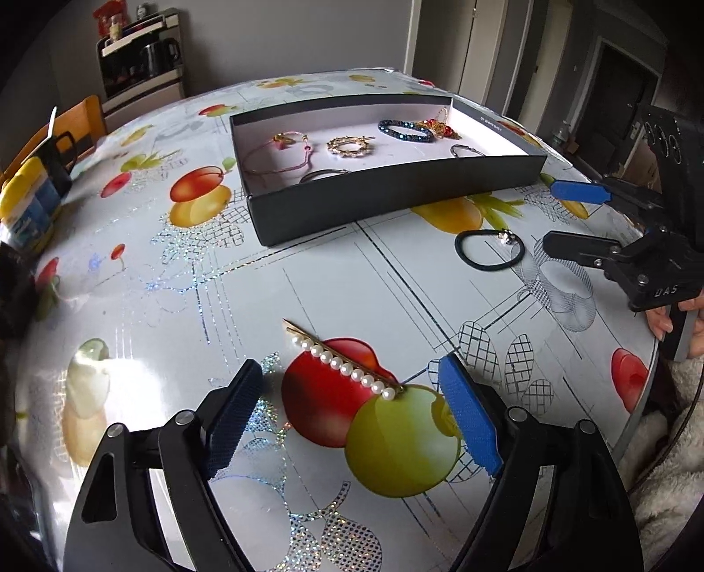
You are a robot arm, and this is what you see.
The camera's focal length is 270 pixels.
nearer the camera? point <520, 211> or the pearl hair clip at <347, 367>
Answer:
pearl hair clip at <347, 367>
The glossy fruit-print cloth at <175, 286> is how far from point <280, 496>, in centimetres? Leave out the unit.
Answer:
13.5
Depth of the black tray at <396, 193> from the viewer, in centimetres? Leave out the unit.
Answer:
17.5
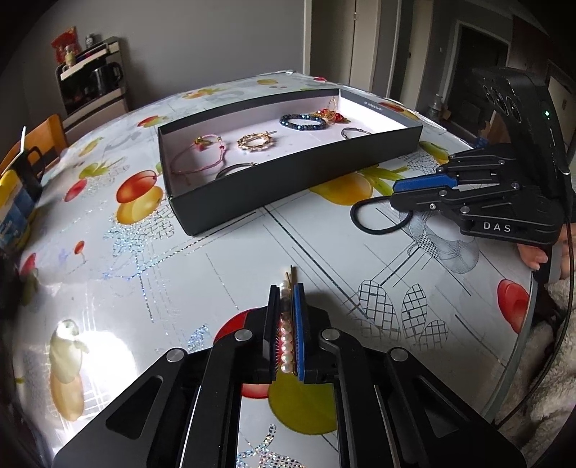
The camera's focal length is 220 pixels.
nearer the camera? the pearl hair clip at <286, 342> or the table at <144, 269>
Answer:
pearl hair clip
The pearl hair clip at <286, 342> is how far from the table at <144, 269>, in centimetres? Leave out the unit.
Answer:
11.7
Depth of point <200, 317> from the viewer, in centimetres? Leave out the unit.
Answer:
12.1
